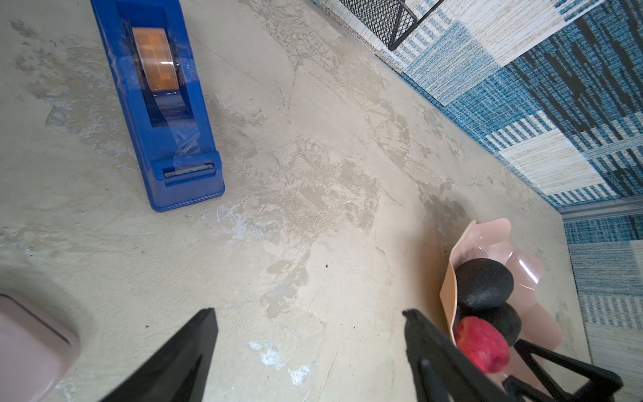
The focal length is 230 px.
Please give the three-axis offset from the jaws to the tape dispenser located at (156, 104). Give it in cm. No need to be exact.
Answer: Move the gripper 11 cm to the left, 7 cm up and 12 cm forward.
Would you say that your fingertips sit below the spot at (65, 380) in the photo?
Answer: No.
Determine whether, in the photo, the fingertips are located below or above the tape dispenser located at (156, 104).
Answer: The fingertips appear below the tape dispenser located at (156, 104) in the photo.
